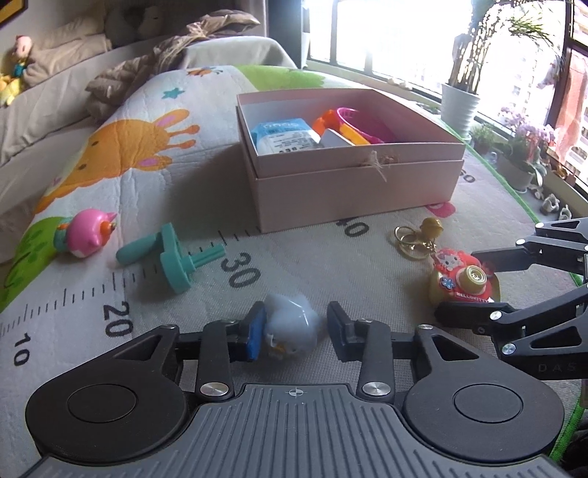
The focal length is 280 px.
further back: pixel x=407, y=379 or pixel x=207, y=120: pixel x=207, y=120
pixel x=165, y=298 vs pixel x=490, y=229 nearer camera: pixel x=165, y=298
pixel x=128, y=35 or pixel x=388, y=92 farther away: pixel x=388, y=92
pixel x=324, y=81 range from camera: 484 mm
